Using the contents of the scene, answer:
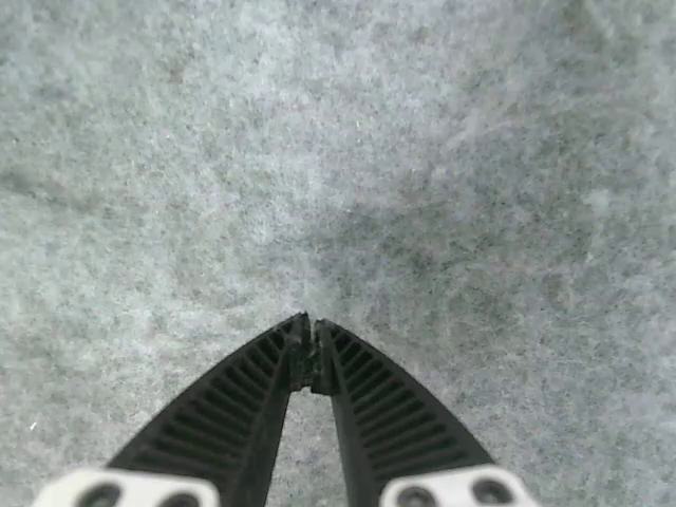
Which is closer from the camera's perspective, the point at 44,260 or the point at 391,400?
the point at 391,400

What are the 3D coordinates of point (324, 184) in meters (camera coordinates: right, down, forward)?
(-0.007, -0.020, 0.136)

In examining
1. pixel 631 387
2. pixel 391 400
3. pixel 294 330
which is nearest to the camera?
pixel 391 400

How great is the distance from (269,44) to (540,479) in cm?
15.0

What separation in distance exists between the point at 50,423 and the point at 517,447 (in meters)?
0.139

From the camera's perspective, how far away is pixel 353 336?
11.9 centimetres

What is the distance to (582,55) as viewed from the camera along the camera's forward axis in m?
0.130

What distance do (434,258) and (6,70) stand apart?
132 mm

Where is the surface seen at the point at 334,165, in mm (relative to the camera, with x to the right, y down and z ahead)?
(-4, -25, 135)

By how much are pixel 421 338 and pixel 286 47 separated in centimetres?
9.1

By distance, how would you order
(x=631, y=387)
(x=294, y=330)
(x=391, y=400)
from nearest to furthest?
(x=391, y=400) < (x=294, y=330) < (x=631, y=387)

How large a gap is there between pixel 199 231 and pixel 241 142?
2.8 centimetres

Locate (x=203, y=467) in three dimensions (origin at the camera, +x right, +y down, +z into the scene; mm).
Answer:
(-24, 36, 81)

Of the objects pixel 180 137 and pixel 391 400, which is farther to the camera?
pixel 180 137

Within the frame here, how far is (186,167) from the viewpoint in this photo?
0.445 ft

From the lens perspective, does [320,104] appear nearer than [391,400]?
No

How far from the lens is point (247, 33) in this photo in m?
0.132

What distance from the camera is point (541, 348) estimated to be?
0.457 feet

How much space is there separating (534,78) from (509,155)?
0.022 metres

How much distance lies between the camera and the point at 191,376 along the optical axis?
140mm

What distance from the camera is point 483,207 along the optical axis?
13.5 cm

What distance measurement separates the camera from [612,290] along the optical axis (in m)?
0.137

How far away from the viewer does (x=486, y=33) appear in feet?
0.429
